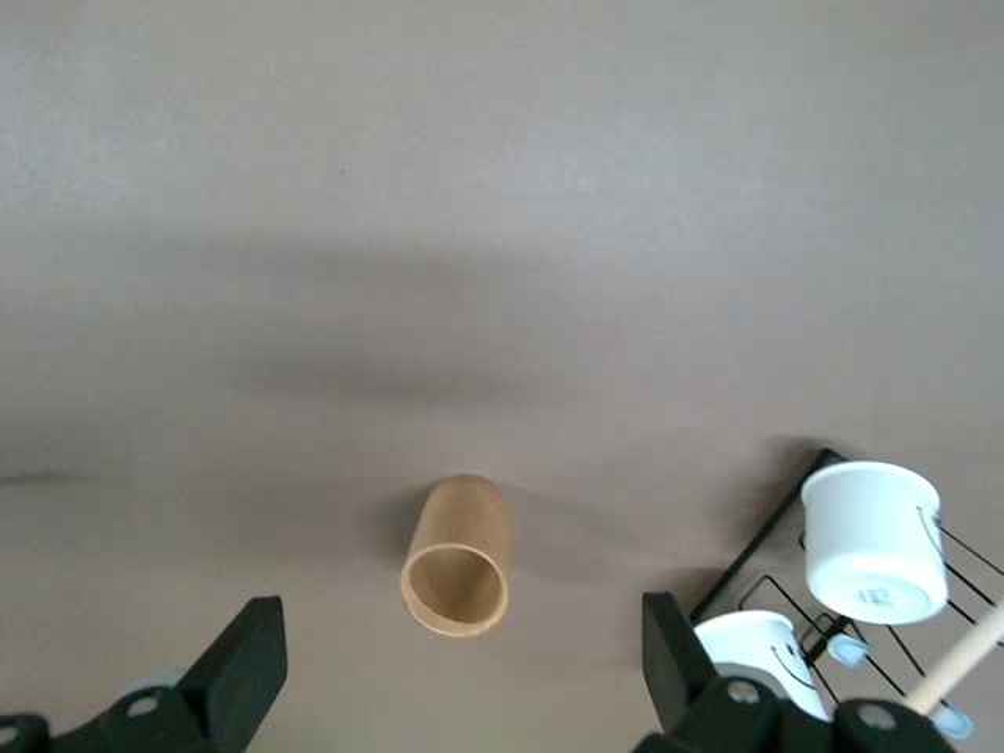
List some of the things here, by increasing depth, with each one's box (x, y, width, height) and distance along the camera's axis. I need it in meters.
wooden stick: [904, 601, 100, 114]; 0.397 m
black wire rack: [690, 449, 314, 288]; 0.429 m
wooden cup: [402, 474, 108, 163]; 0.518 m

